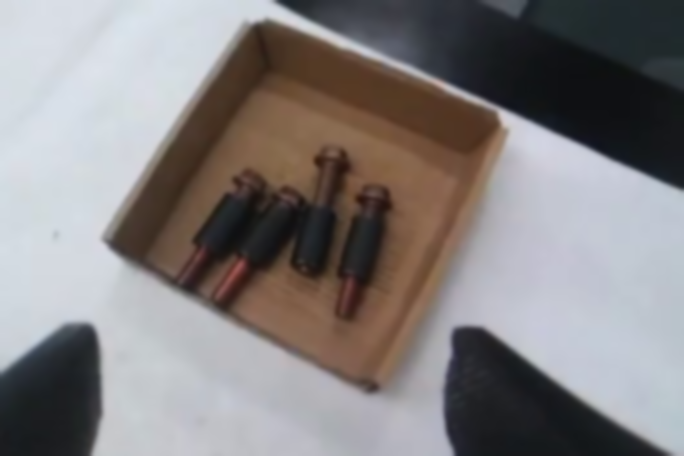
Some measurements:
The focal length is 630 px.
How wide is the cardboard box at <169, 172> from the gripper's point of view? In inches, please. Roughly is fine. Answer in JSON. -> {"value_in": 6}
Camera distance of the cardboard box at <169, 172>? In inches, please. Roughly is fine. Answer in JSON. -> {"value_in": 14}
